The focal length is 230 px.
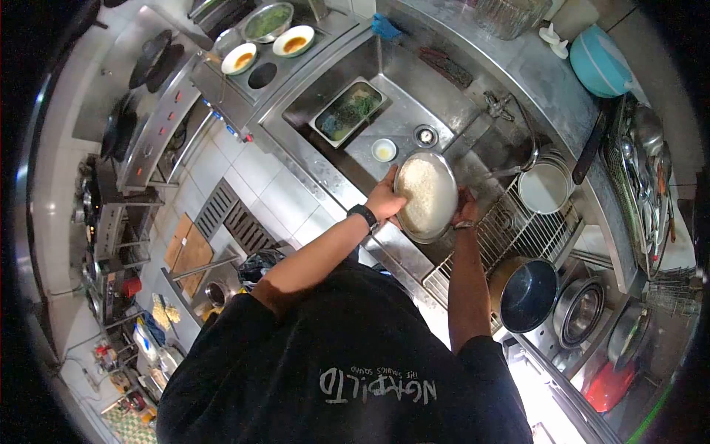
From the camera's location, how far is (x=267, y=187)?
4.654 ft

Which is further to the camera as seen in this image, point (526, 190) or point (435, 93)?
point (435, 93)

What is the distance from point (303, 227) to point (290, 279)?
1166 millimetres

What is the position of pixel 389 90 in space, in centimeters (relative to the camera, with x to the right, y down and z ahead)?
(12.0, -60.9, 91.1)

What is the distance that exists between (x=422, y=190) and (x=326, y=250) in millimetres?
319

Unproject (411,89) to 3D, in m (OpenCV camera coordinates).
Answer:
(0.212, -0.575, 0.845)

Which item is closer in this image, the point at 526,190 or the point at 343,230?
the point at 343,230

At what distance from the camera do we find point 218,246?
1.51 meters

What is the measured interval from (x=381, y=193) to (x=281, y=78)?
1.912 ft

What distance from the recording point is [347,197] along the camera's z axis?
0.68 metres

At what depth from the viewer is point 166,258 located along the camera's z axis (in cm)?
153.4

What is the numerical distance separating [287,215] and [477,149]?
3.935ft

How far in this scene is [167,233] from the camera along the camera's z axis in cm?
152.2

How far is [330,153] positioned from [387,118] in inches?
11.43

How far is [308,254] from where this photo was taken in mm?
390

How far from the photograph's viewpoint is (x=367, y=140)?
901mm

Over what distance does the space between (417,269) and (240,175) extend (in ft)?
4.62

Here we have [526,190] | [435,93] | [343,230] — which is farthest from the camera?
[435,93]

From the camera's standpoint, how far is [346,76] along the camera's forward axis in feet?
2.54

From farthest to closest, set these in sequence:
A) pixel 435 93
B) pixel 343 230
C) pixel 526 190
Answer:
pixel 435 93, pixel 526 190, pixel 343 230

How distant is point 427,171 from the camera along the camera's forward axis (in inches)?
22.67

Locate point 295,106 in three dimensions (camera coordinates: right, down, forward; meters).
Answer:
(-0.244, -0.422, 0.719)
